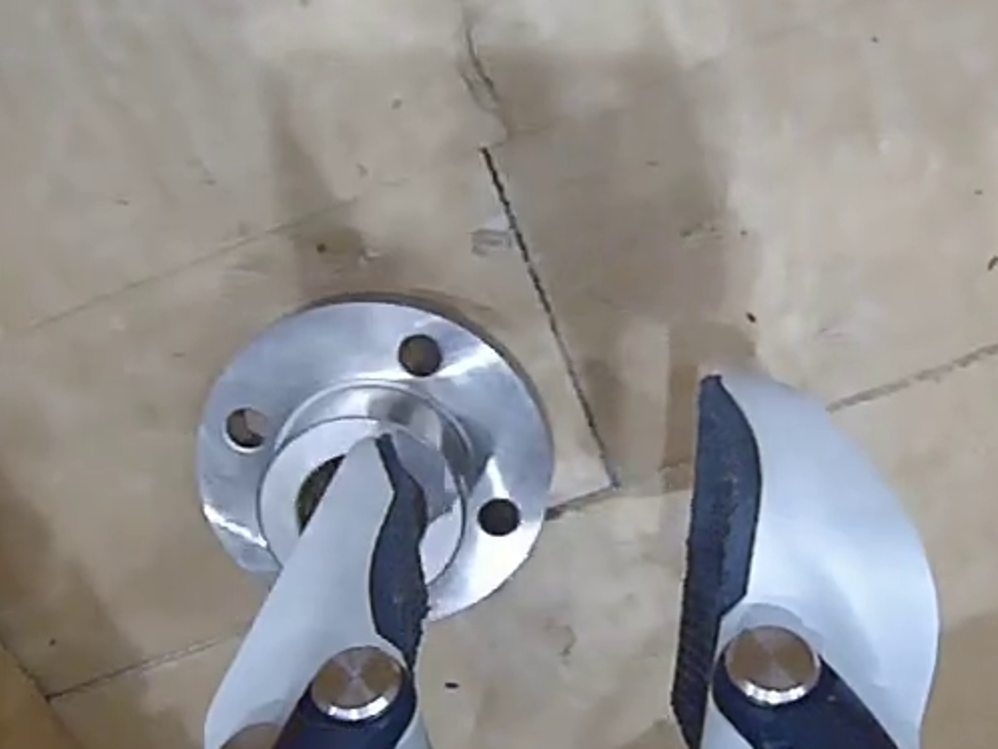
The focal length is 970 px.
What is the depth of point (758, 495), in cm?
10.1
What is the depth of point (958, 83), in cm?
14.6
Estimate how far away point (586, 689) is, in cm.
18.3
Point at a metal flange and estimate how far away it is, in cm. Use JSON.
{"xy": [341, 373], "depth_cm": 14.9}
